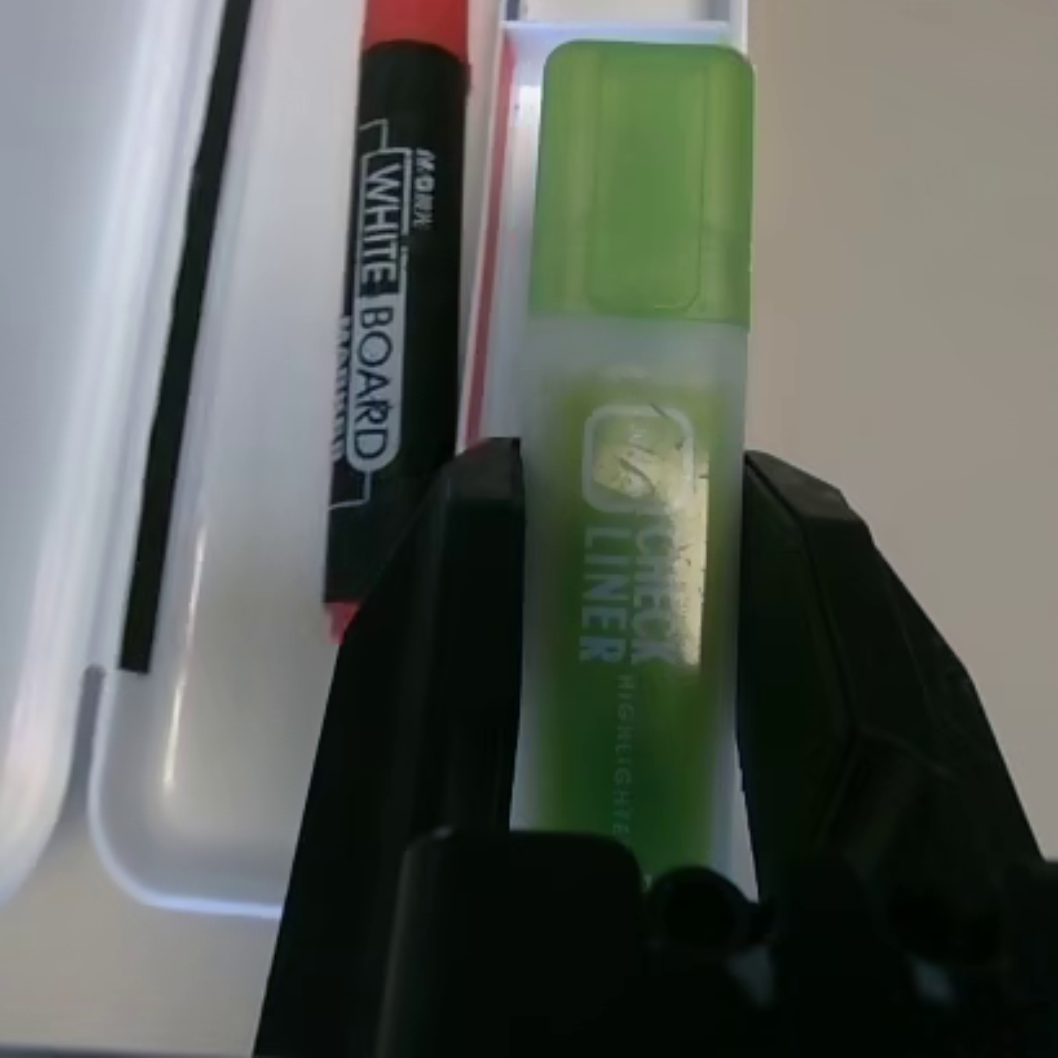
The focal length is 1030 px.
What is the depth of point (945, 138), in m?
0.160
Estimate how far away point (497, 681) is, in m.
0.083
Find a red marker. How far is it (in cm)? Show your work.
Location: (399, 327)
Edge pixels: (346, 263), (458, 269)
Apparent span = √((458 − 346)² + (269 − 263)²) = 112 px
Real span ≈ 1.6 cm
Depth = focal length × real span / apparent span = 1030 × 1.6 / 112 = 14.7 cm
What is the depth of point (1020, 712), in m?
0.138
